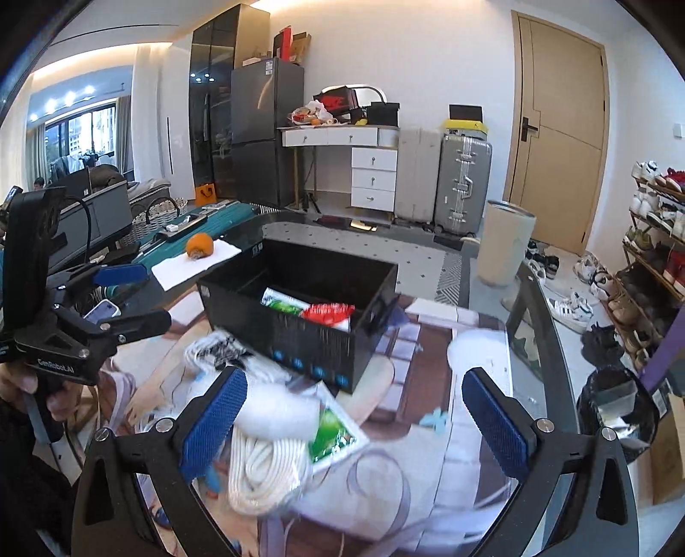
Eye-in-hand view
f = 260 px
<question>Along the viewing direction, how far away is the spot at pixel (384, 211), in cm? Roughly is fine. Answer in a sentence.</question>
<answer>In camera coordinates, the spot at pixel (384, 211) has a depth of 193 centimetres.</answer>
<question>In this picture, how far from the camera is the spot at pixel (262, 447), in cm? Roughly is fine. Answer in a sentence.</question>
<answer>Seen from the camera, the spot at pixel (262, 447) lies at a depth of 15 centimetres.</answer>
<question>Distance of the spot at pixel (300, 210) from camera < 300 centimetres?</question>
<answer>Yes.</answer>
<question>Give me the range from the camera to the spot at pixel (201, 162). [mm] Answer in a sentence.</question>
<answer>The range from the camera to the spot at pixel (201, 162) is 2299 millimetres.</answer>
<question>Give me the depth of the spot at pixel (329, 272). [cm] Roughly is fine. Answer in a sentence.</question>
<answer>From where the picture was taken, the spot at pixel (329, 272) is about 30 centimetres away.</answer>
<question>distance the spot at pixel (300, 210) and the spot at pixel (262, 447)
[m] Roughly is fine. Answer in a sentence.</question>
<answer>Between the spot at pixel (300, 210) and the spot at pixel (262, 447), the distance is 2.24 metres.</answer>
